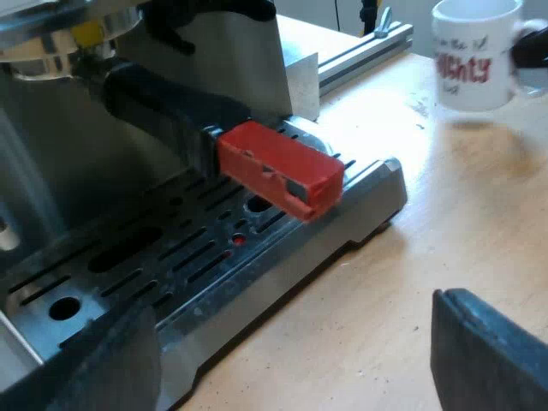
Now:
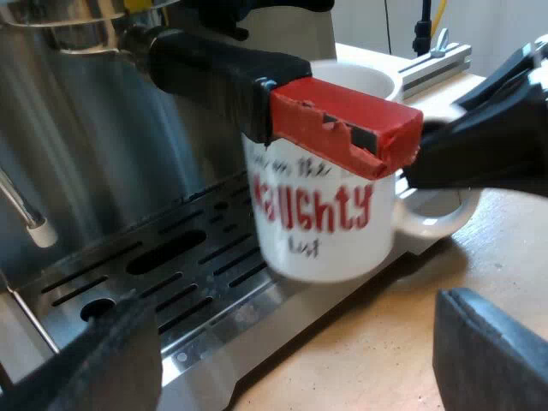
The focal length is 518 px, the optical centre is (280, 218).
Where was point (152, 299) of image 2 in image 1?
[115, 296]
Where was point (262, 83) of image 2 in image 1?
[209, 132]
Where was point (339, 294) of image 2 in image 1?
[288, 283]
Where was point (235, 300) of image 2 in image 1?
[194, 295]
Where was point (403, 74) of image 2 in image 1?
[349, 55]
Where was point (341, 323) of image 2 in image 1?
[290, 306]
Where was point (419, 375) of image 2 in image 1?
[359, 351]
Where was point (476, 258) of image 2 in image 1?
[411, 241]
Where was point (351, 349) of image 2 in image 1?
[300, 331]
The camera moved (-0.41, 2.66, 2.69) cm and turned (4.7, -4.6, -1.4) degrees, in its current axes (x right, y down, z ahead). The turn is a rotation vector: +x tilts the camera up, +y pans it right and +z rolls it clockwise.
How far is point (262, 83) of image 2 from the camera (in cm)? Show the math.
In image 1: (209, 132)
Lens distortion: small
Without the rotation = (209, 132) rotated by (-4.7, 4.6, 1.4) degrees = (253, 175)
Parallax in y = 175 − 83 = 92 px
Pixels from centre = 175 − 218 = -43 px
Depth = (focal length × move down − pixels from centre × move ahead) ÷ parallax = (518 × 2.66 − (-43) × 2.69) ÷ 92 = (1377.88 − (-115.67)) ÷ 92 = 1493.55 ÷ 92 = 16.2 cm
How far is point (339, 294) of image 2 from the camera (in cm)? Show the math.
In image 1: (288, 283)
Lens distortion: small
Without the rotation = (288, 283) rotated by (-4.7, 4.6, 1.4) degrees = (328, 328)
Parallax in y = 328 − 294 = 34 px
Pixels from centre = 328 − 218 = 110 px
Depth = (focal length × move down − pixels from centre × move ahead) ÷ parallax = (518 × 2.66 − 110 × 2.69) ÷ 34 = (1377.88 − 295.9) ÷ 34 = 1081.98 ÷ 34 = 31.8 cm
